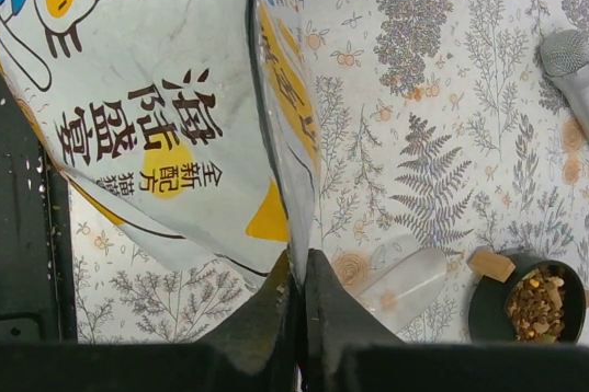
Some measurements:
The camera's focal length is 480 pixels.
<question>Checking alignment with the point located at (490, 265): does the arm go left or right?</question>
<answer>right</answer>
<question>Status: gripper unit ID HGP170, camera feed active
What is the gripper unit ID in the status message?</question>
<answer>The gripper unit ID is HGP170.</answer>
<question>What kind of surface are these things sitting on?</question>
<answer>A pale cloth with a botanical print</answer>
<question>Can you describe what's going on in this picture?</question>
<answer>A dark gripper is at the bottom of the view, with a large white and yellow bag printed with Chinese characters in front of it. A clear scoop-like object, a dark pot of brown bits and a grey object with a mesh-like head are to the right. Everything is over a pale cloth with a plant pattern.</answer>
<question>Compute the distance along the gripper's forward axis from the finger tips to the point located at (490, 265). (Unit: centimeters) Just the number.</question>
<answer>17.1</answer>
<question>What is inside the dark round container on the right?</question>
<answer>Small brown and tan bits</answer>
